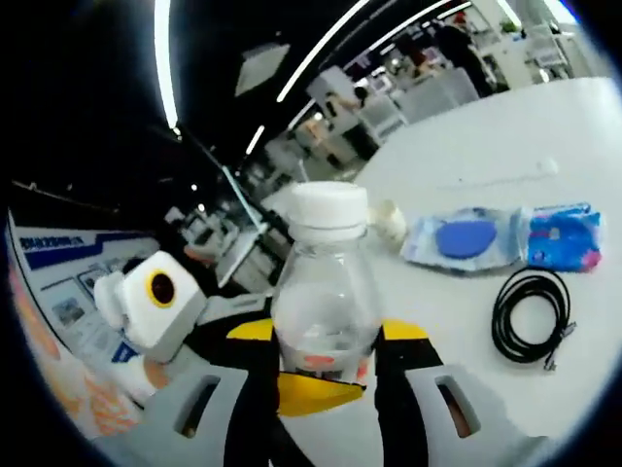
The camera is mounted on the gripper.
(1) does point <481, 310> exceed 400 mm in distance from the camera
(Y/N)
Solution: N
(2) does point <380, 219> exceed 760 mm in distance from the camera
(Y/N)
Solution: N
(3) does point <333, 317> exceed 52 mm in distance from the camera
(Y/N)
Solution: Y
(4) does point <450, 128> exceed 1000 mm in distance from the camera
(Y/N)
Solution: N
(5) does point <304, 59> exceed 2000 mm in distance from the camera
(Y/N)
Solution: Y
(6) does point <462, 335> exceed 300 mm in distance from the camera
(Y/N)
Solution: N
